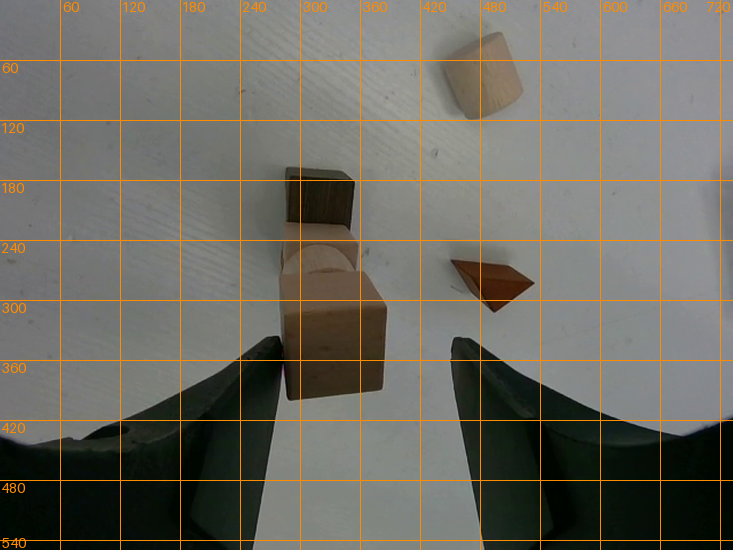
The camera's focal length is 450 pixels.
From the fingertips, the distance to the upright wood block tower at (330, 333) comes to 2.6 centimeters.
